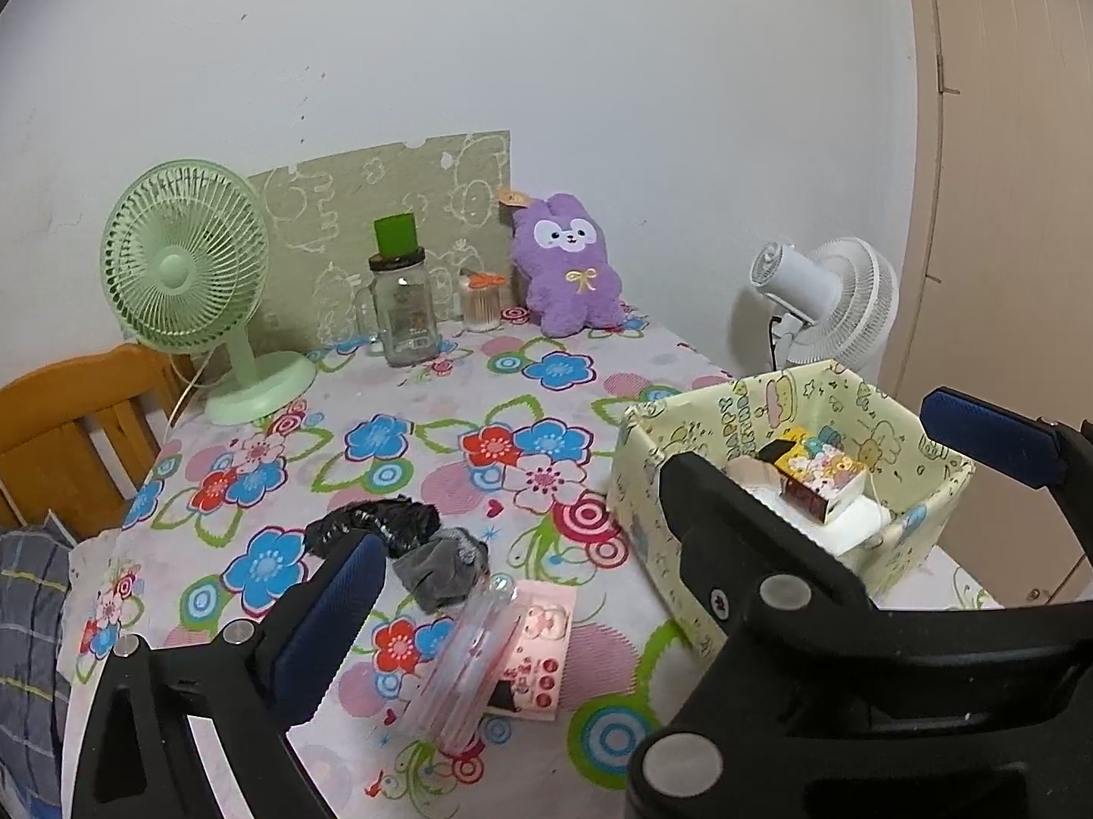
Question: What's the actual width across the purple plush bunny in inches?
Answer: It measures about 4.4 in.

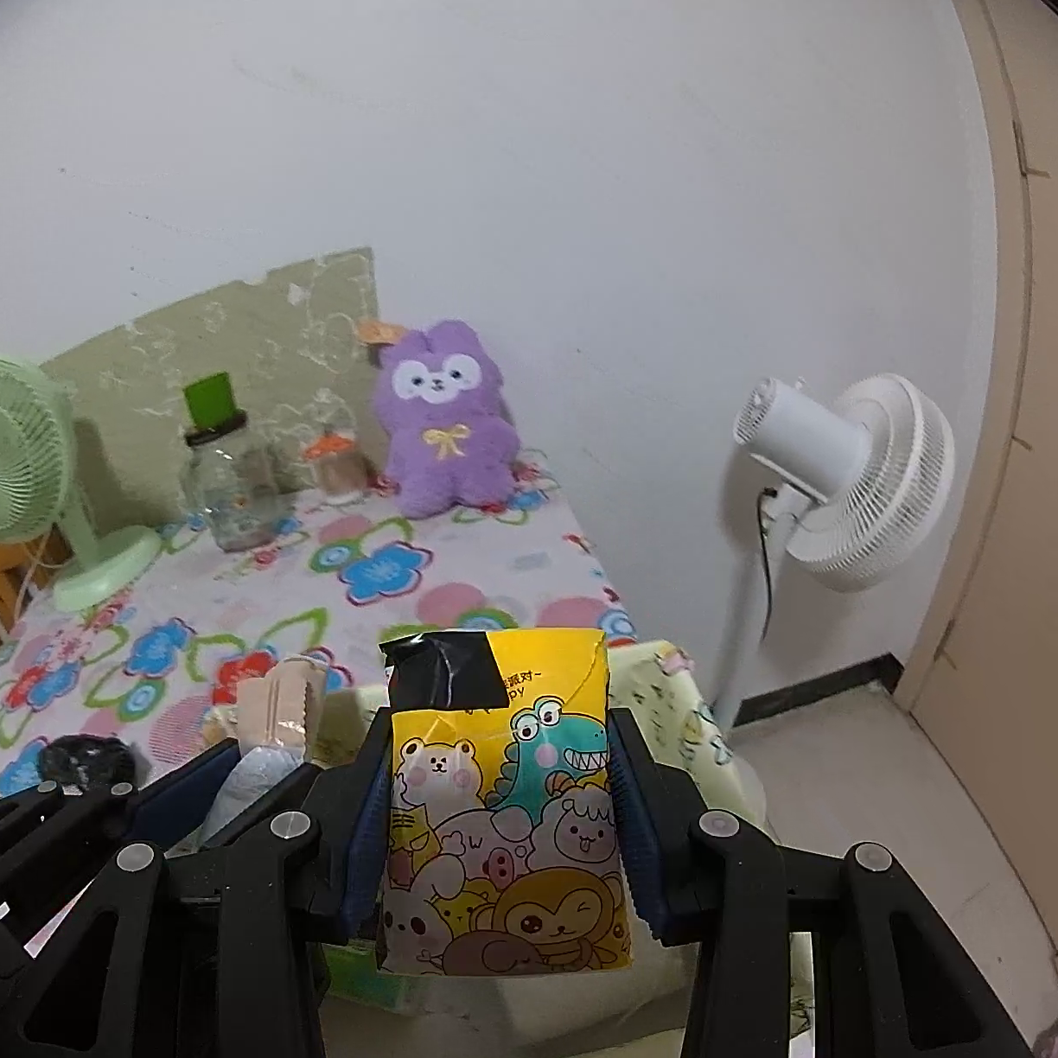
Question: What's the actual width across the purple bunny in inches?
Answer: It measures about 4.8 in.

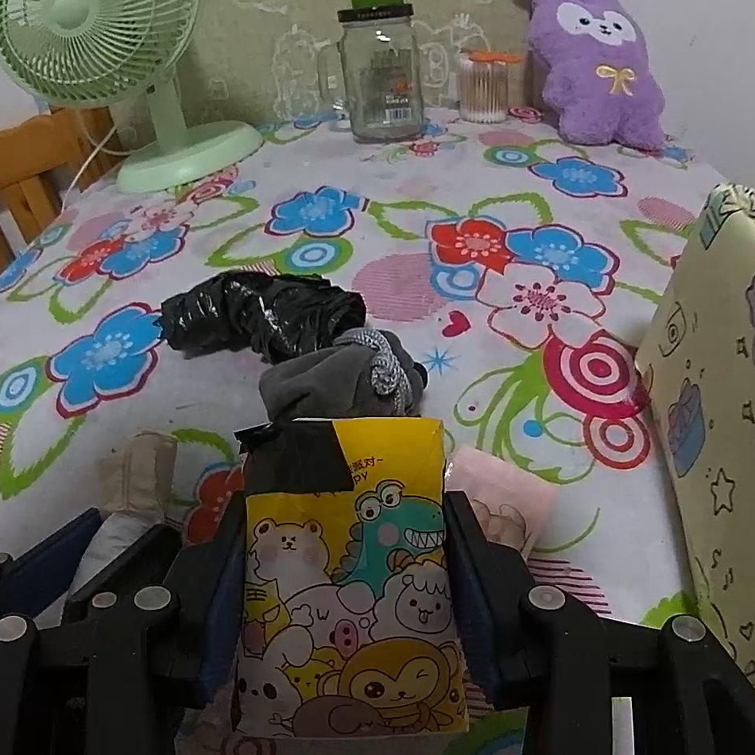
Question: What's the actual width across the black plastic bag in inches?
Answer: It measures about 1.4 in.

